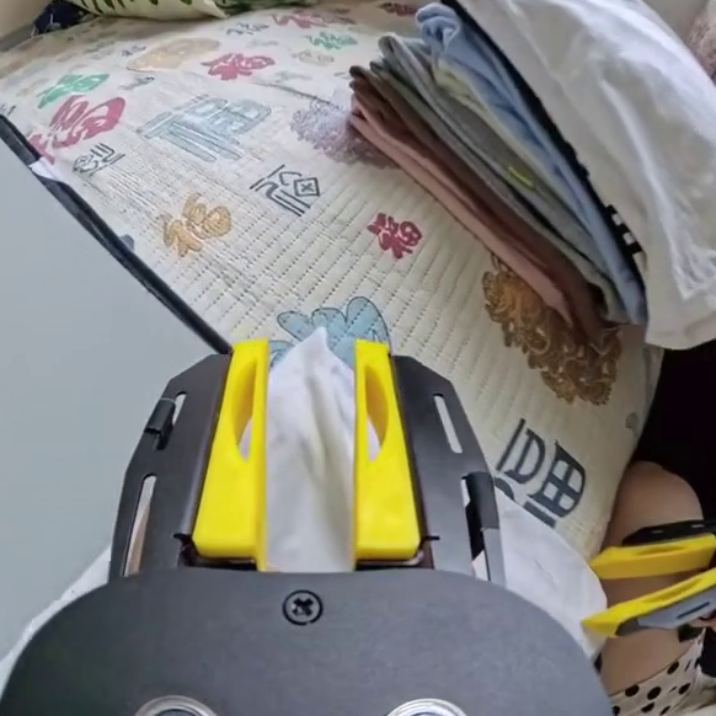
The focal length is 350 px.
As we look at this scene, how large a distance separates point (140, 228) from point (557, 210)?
62.6cm

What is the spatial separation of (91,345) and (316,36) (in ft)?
4.047

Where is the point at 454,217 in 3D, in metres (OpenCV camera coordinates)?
(0.166, -0.230, 0.541)

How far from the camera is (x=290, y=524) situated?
313mm

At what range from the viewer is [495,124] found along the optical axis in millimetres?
458

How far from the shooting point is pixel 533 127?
41.4cm

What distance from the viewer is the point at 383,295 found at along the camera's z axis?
1.518 feet

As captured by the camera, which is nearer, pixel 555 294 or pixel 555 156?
pixel 555 156

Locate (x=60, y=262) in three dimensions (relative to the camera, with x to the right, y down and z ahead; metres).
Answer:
(-0.432, -0.137, 0.375)

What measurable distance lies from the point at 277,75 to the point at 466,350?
2.691 feet

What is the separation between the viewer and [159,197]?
46.4cm

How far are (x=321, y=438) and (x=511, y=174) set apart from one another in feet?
1.547

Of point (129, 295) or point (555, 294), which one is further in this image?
point (555, 294)

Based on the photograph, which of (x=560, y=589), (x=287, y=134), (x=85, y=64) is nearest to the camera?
(x=560, y=589)

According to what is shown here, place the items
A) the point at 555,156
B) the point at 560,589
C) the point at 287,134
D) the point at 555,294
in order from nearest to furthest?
the point at 560,589 < the point at 555,156 < the point at 555,294 < the point at 287,134

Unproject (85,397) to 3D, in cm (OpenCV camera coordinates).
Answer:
(-31.2, 5.1, 32.0)

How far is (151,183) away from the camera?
18.59 inches

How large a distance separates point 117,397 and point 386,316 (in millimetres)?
346

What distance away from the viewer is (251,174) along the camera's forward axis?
517 millimetres

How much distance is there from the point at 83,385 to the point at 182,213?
0.975 ft

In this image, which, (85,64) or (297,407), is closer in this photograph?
(297,407)

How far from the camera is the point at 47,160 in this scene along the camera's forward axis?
45.8cm

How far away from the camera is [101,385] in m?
0.330
